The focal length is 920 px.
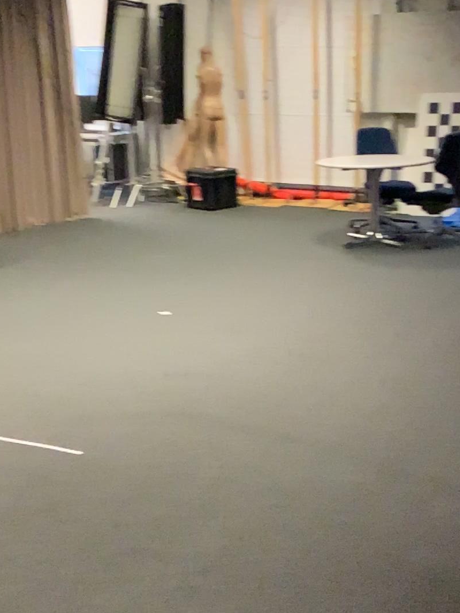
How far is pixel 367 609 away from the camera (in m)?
2.62

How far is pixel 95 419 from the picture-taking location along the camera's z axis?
4.07m

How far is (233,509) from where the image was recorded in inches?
127

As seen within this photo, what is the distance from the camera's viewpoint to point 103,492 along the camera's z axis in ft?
11.1

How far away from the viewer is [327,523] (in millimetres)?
3113

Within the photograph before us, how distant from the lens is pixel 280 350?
4955 mm

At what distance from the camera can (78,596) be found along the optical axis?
2.73 meters
